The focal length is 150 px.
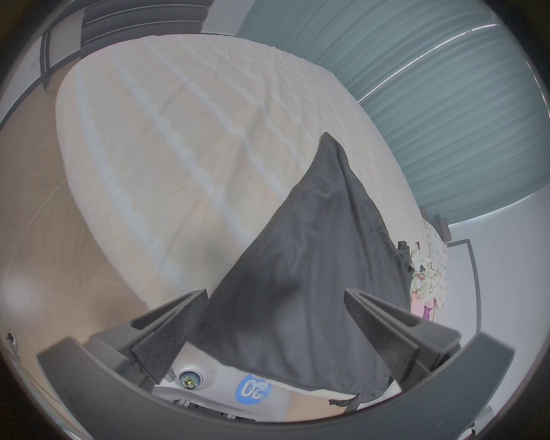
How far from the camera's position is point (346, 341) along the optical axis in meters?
0.173

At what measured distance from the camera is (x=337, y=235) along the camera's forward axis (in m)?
0.214

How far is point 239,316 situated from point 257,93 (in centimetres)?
33.4

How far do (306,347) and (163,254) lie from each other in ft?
0.593

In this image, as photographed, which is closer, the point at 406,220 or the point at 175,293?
the point at 175,293

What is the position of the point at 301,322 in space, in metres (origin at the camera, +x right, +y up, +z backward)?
(0.031, -0.113, -0.145)

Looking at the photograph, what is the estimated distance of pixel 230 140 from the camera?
0.167 metres

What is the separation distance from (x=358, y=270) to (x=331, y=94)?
67.7 centimetres

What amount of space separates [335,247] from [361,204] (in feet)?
0.425

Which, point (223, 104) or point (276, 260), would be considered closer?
point (276, 260)

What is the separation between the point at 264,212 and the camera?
16.9cm

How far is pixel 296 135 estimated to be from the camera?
0.242 m

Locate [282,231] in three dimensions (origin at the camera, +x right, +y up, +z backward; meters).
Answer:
(0.010, -0.012, -0.164)

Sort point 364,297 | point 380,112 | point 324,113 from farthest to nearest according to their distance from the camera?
1. point 380,112
2. point 324,113
3. point 364,297

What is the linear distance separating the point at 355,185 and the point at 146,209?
33.4 cm

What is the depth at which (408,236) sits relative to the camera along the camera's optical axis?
0.508 metres

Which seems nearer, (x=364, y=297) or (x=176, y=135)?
(x=364, y=297)

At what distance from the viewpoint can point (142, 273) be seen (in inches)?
3.79

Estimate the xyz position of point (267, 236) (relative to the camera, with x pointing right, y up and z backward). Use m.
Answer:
(-0.007, -0.016, -0.154)

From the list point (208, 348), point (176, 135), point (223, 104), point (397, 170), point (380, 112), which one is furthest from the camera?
point (380, 112)

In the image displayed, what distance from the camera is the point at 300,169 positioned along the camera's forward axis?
22.2 centimetres

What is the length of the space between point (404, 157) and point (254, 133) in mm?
1649

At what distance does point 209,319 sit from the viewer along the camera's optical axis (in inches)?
4.27
